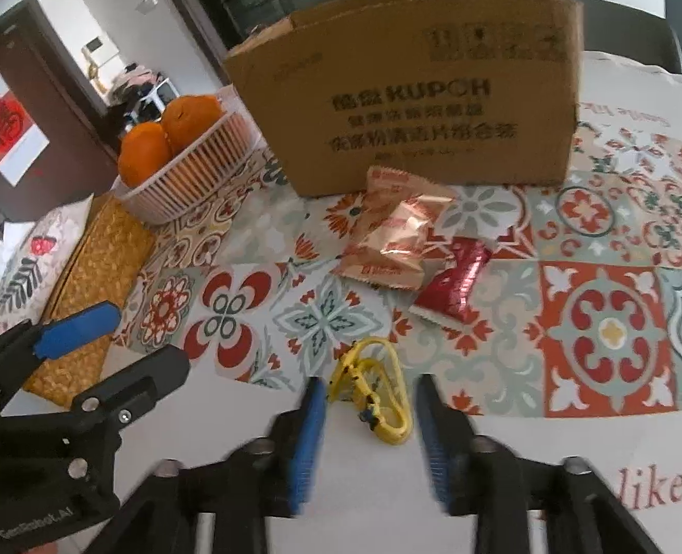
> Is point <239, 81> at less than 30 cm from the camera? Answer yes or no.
Yes
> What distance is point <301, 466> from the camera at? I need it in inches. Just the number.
2.9
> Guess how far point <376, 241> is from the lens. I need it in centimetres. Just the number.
19.6
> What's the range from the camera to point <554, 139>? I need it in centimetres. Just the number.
16.6
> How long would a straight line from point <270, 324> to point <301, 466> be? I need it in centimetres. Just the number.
15.7
